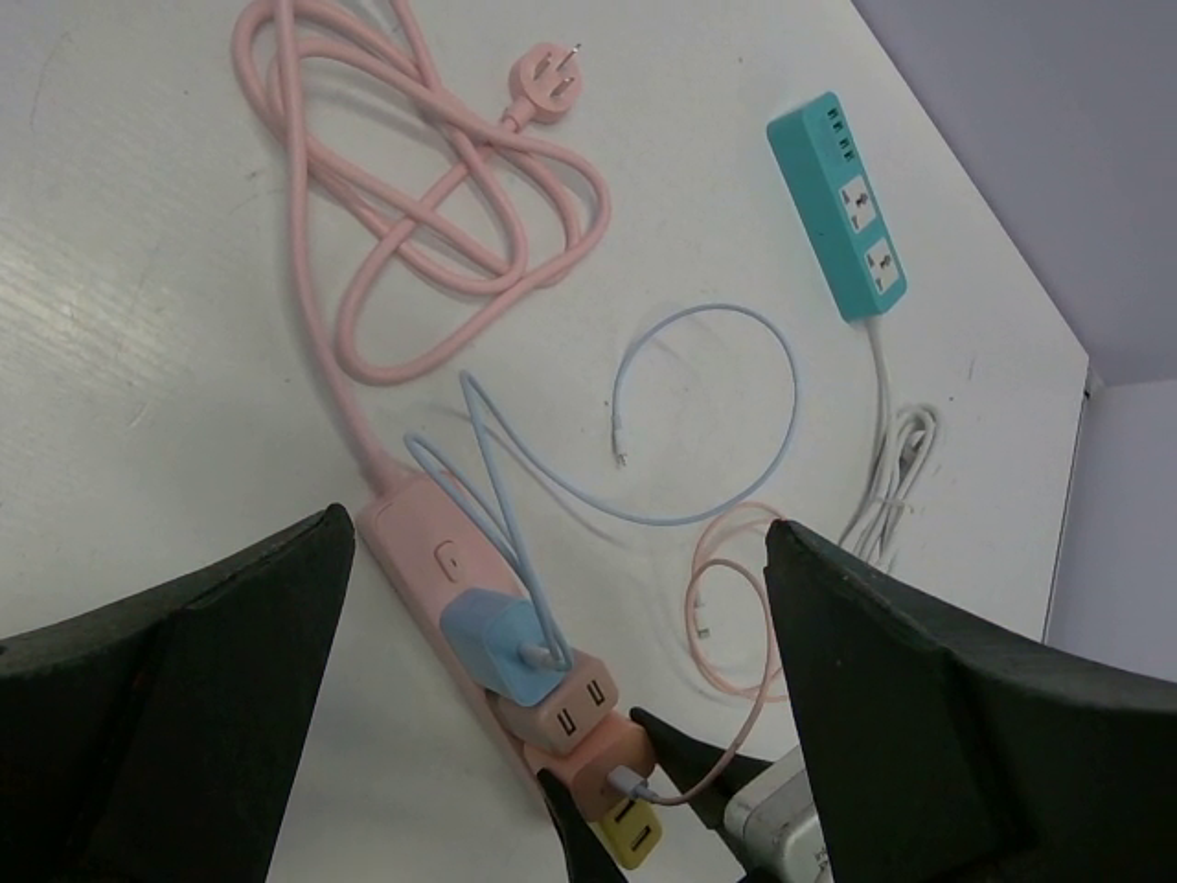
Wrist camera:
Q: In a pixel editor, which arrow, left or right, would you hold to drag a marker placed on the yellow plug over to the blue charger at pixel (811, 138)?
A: Right.
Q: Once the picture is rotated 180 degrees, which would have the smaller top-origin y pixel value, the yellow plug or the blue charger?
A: The yellow plug.
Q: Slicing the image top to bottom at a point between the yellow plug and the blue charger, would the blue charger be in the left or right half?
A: Right.
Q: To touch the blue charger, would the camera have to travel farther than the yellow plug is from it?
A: Yes.
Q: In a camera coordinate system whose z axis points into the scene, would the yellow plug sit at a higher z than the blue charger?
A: No.
